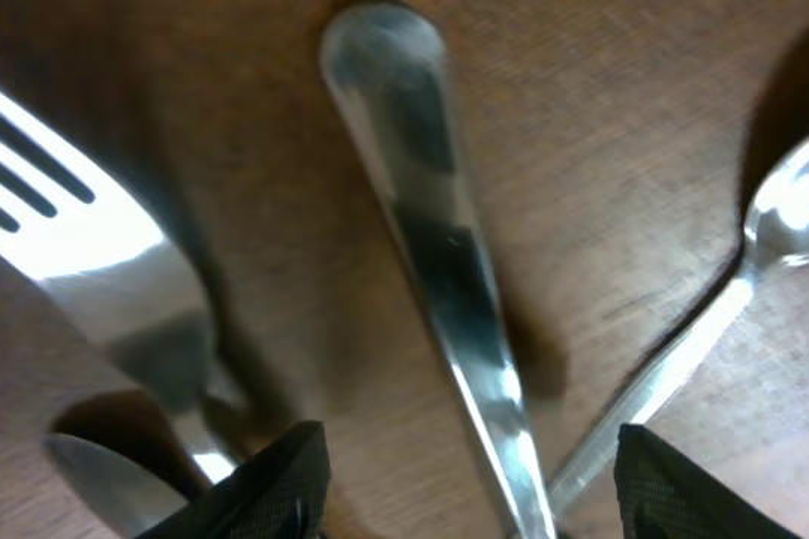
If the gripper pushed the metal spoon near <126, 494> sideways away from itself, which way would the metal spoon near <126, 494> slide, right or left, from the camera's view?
left
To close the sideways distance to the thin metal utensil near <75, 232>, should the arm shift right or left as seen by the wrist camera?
left
